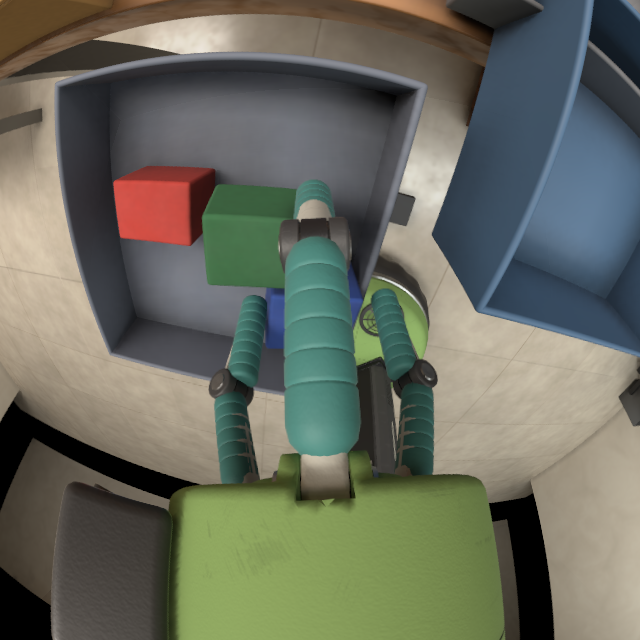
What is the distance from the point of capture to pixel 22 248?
999mm

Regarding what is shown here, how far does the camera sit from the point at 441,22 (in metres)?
0.09

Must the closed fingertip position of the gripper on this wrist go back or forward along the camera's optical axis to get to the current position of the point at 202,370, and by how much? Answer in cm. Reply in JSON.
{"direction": "forward", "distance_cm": 7.2}

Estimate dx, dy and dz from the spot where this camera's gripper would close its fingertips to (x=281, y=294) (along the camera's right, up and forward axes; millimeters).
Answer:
(-16, -5, -2)

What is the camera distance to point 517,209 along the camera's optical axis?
0.285ft

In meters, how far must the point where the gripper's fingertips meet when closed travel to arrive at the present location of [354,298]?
0.02

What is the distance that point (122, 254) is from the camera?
0.618ft

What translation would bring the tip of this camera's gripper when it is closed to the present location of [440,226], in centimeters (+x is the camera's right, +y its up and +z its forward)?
(7.2, 3.8, 2.6)

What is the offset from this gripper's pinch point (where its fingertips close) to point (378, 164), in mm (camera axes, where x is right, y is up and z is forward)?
(33, 69, 13)

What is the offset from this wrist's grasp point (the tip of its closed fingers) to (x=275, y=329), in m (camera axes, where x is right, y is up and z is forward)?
(-0.021, -0.021, 0.013)

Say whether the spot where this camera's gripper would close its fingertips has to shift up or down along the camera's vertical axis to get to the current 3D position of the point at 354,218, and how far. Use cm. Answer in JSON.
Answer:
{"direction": "up", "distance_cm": 4.3}

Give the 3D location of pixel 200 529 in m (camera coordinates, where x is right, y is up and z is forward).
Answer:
(-0.020, -0.035, 0.037)

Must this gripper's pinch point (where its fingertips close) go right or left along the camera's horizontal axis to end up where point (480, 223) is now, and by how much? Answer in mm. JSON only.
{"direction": "right", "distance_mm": 72}

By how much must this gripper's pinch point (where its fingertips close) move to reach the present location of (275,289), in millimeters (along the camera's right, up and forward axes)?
(-19, -3, -1)

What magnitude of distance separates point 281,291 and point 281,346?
3.7 centimetres

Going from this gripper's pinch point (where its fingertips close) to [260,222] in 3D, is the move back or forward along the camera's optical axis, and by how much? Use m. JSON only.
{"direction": "back", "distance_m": 0.028}

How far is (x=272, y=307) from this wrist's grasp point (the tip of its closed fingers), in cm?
2.3

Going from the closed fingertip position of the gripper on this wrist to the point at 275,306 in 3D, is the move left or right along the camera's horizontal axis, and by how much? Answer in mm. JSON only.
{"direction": "left", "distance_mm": 19}

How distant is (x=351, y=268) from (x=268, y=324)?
0.170 feet
